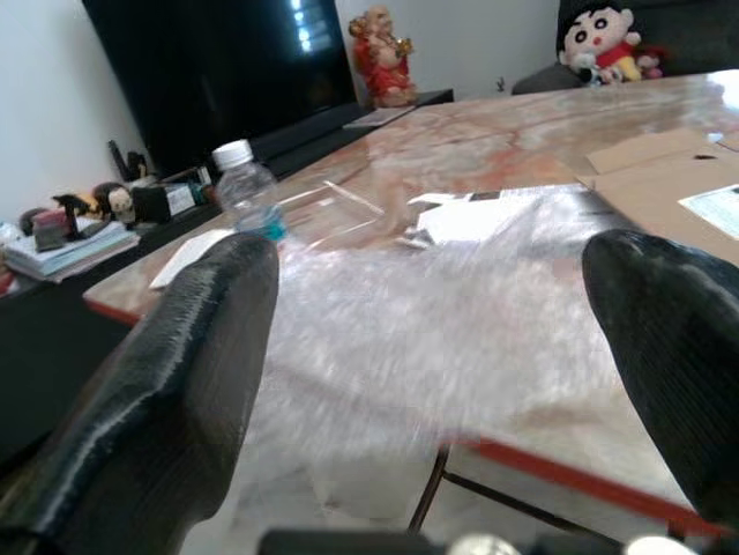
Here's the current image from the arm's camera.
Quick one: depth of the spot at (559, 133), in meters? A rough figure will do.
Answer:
0.66m
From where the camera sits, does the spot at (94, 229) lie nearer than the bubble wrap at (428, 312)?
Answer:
nope
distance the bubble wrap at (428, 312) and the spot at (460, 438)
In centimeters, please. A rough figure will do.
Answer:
10cm
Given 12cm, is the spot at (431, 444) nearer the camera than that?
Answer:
nope
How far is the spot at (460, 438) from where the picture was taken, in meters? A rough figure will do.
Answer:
0.24m
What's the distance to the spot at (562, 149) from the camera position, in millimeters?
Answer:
598mm
